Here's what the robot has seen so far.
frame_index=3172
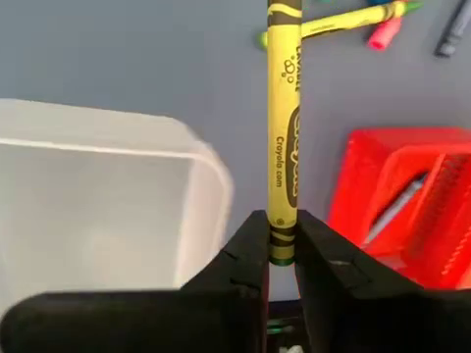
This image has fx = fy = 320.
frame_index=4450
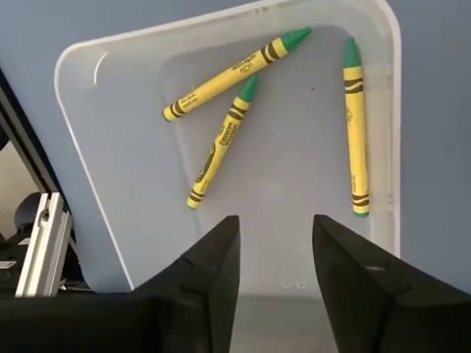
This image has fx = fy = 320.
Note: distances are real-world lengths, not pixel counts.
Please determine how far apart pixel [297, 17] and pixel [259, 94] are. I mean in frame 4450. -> 0.041 m.
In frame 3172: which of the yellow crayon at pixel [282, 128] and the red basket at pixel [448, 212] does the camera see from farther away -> The red basket.
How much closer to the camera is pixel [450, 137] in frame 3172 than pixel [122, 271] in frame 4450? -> 0.080 m.
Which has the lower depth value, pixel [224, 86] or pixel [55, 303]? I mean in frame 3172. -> Pixel [55, 303].
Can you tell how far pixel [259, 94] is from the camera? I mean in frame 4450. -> 0.169 m.
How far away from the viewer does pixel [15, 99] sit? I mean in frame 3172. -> 0.163 m.
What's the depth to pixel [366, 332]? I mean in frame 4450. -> 0.072 m.
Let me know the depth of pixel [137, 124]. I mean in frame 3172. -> 0.160 m.
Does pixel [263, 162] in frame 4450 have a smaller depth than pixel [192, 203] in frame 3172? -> Yes.
